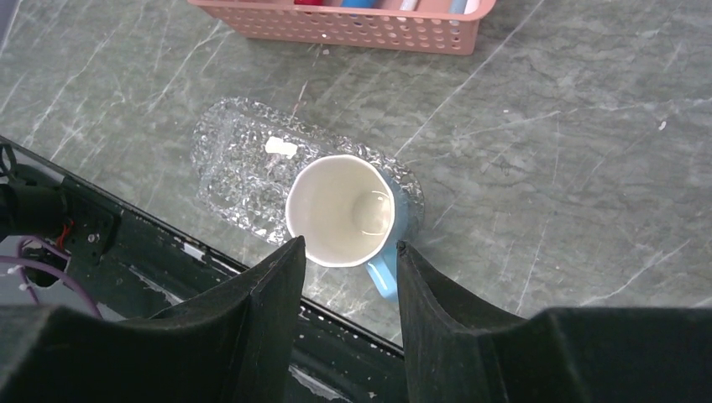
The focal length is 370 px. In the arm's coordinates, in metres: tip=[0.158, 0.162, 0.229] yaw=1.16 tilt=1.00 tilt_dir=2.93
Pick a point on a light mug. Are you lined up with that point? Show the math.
Light mug: pixel (347, 201)
Going straight down, the gripper lands at: (423, 239)
Offset right in the picture ≈ -0.068 m
Offset up in the picture ≈ 0.036 m
Picture right, in the arm's axes = (cos(yaw), sin(yaw)) = (cos(1.16), sin(1.16)) = (0.399, 0.917)
Picture up, in the arm's axes = (-sin(yaw), cos(yaw)) = (-0.917, 0.399)
Move = offset right × picture right + offset up × picture up = -0.068 × (0.399, 0.917) + 0.036 × (-0.917, 0.399) = (-0.060, -0.048) m
Goal = tip + move = (0.158, 0.162) + (-0.060, -0.048) = (0.098, 0.114) m
Length of the move = √((-0.060)² + (-0.048)²) = 0.077 m
Lined up (within 0.02 m)? 0.077 ≥ 0.02, so no
